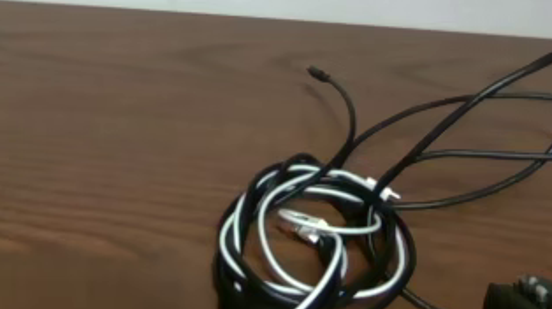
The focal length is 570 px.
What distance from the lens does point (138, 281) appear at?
30.9cm

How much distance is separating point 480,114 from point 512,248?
156 millimetres

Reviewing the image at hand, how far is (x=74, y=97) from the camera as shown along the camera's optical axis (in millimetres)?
447

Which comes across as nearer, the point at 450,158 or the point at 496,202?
the point at 496,202

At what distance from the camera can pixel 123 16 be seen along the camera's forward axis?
572 millimetres

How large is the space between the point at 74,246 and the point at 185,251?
6.3 centimetres

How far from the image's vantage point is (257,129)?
436 mm

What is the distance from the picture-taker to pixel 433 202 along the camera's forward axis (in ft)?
1.26

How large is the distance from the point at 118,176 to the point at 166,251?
0.07 metres

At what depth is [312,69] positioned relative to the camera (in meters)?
0.50

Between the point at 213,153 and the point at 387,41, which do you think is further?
the point at 387,41

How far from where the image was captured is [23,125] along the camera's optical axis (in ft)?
1.34

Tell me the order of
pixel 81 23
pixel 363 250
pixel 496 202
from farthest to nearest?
pixel 81 23, pixel 496 202, pixel 363 250

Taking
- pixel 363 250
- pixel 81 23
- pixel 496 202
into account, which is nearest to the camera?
pixel 363 250

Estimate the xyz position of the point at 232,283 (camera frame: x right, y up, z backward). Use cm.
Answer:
(-2.2, -6.5, -29.4)

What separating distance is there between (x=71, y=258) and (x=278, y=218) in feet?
0.41

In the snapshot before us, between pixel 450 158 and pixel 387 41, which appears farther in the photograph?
pixel 387 41

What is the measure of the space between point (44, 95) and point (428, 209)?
30.2cm

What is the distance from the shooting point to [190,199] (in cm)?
36.6

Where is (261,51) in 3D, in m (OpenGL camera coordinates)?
(-0.015, 0.098, -0.539)

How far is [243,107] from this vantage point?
0.46 meters

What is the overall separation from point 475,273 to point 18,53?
0.41 metres

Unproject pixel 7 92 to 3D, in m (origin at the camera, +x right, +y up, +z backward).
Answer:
(-0.216, 0.050, -0.441)
